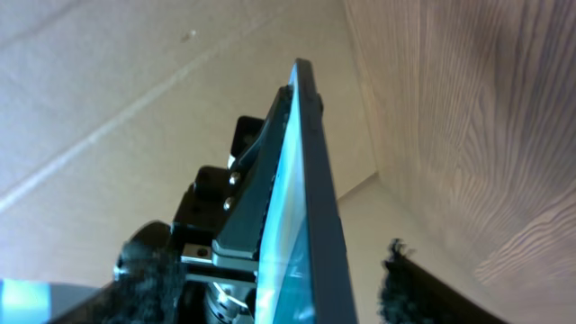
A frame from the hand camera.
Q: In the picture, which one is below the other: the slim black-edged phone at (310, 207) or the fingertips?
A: In the picture, the fingertips are below the slim black-edged phone at (310, 207).
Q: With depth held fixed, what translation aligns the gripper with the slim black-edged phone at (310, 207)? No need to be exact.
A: Jog 0.01 meters to the right and 0.03 meters up.
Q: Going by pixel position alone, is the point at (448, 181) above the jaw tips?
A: Yes.
